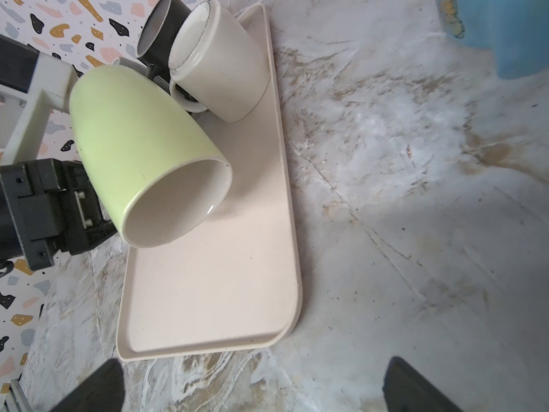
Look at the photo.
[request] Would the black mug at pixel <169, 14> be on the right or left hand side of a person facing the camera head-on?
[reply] right
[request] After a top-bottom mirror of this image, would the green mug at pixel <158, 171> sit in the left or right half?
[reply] left
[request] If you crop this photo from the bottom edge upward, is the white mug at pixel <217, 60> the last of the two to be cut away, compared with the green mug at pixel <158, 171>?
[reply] yes
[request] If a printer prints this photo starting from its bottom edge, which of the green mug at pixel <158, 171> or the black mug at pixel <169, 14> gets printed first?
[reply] the green mug
